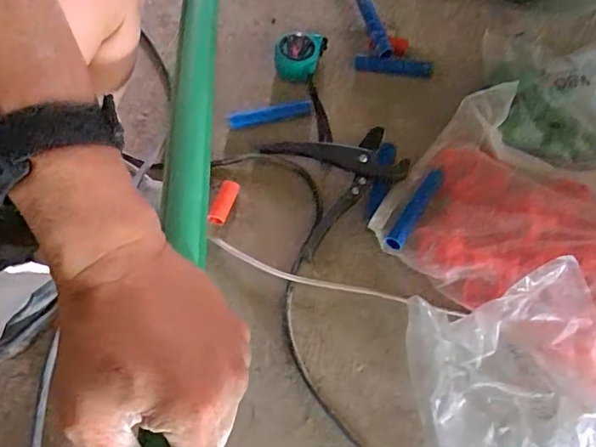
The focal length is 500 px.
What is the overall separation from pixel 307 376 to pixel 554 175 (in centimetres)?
35.2

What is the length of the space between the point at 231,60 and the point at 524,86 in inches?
15.28

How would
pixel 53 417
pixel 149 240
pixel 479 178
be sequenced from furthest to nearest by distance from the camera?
pixel 479 178
pixel 53 417
pixel 149 240

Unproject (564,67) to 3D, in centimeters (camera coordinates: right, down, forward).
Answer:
(32.5, -19.0, 61.2)

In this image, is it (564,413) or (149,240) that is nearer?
(149,240)

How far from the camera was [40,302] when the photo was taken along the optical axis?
1.651ft

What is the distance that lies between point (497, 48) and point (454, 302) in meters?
0.34

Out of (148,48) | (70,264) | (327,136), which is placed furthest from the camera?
(148,48)

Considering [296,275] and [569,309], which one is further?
[296,275]

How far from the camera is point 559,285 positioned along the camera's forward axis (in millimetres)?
460

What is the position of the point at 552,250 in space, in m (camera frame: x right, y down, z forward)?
(0.249, 0.026, 0.493)

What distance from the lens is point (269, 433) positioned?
0.51 meters

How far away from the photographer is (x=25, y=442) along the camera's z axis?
1.702ft

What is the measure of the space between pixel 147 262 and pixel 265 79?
50.1cm

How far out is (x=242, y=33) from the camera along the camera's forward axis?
0.73 m

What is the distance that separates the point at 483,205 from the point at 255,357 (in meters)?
0.30

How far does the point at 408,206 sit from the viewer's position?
571 millimetres

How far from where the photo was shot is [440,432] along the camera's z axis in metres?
0.47

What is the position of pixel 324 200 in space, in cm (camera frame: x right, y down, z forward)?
(3.2, -2.8, 60.6)

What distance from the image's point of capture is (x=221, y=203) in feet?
1.96

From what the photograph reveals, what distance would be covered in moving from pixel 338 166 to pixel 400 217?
0.10 m

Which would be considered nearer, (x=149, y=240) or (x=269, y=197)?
(x=149, y=240)

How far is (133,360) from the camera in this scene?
0.21 metres
